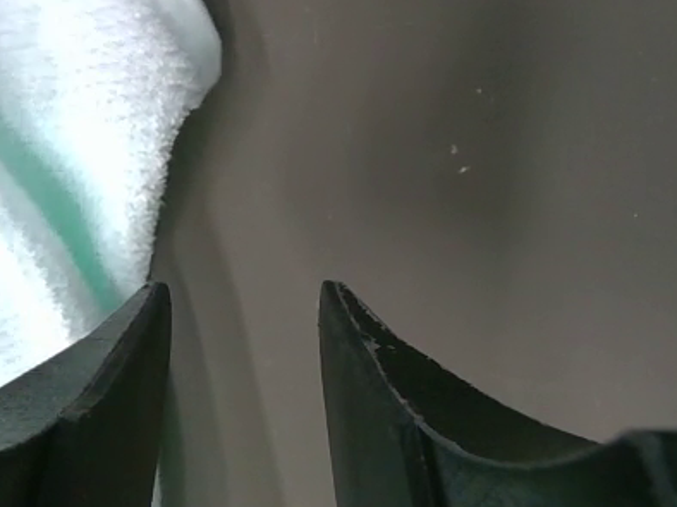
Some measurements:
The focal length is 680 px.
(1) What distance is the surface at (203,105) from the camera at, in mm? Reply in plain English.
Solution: Around 184mm.
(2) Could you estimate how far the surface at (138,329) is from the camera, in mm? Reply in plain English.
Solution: Roughly 108mm from the viewpoint.
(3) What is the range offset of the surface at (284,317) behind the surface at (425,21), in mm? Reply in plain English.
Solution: 42mm, approximately.
